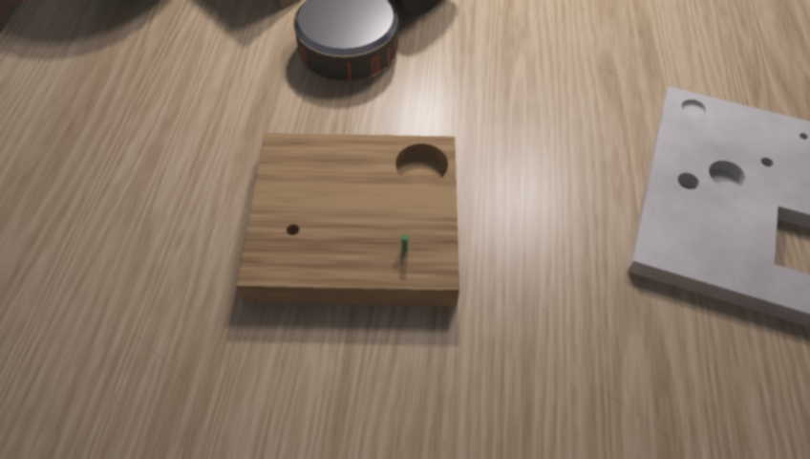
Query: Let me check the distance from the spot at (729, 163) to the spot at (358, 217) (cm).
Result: 27.4 centimetres.
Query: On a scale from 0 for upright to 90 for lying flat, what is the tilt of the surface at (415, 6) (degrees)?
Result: 0°.
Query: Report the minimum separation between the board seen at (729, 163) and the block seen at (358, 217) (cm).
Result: 11.5 centimetres.
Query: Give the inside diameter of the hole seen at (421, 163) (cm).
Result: 3.8 centimetres.
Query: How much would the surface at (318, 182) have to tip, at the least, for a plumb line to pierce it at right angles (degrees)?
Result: 0°.
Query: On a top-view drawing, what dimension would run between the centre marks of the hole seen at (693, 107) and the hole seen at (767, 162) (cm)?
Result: 6.7 centimetres.
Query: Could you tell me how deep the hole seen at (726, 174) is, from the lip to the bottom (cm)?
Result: 1.0 centimetres.
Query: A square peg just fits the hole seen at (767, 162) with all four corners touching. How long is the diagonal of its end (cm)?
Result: 0.9 centimetres.
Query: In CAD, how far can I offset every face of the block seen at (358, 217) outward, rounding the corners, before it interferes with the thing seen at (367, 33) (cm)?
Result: 7.2 centimetres.
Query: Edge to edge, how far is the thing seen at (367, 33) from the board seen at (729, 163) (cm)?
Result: 21.8 centimetres.
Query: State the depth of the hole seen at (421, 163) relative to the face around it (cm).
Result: 1.3 centimetres.
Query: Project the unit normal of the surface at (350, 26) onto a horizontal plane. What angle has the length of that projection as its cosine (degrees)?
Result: 90°.
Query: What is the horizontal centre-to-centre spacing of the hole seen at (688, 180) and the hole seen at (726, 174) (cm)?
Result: 3.0 centimetres.
